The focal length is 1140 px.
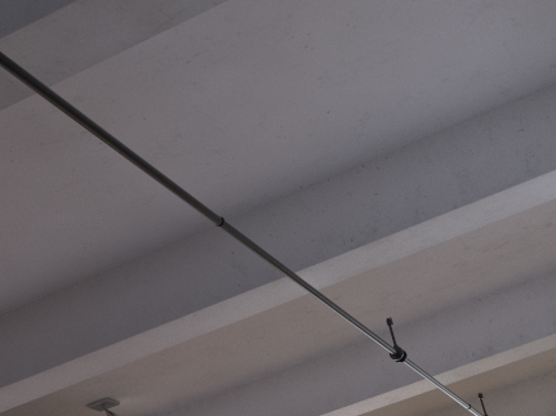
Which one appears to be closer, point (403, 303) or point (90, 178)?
point (90, 178)

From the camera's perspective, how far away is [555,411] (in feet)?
37.9

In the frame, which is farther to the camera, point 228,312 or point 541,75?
point 228,312

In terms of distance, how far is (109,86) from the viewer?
5.51m

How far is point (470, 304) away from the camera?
9.27 m

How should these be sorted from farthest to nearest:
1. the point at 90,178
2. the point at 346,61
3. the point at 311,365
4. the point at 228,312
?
the point at 311,365, the point at 228,312, the point at 90,178, the point at 346,61

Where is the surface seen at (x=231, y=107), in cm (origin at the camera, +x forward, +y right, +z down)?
(591, -24, -51)

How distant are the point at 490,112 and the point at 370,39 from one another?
1.19 metres

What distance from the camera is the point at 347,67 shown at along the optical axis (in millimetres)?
5839

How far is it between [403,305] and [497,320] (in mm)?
786

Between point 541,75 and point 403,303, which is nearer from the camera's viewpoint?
point 541,75

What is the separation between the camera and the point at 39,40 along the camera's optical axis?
14.0 ft

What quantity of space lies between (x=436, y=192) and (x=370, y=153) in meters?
0.46

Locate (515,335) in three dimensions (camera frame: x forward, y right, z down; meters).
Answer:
(9.02, 1.88, 1.01)

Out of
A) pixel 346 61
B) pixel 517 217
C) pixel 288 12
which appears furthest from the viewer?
pixel 517 217

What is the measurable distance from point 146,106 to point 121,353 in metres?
2.07

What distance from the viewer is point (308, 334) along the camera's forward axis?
9.10 metres

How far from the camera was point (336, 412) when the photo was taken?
31.1 ft

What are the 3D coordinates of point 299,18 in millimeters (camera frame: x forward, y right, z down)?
(5387, 99, -867)

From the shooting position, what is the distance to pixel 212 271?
691cm

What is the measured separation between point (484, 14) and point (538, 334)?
12.9 ft

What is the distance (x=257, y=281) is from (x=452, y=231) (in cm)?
118

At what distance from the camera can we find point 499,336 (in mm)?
9076
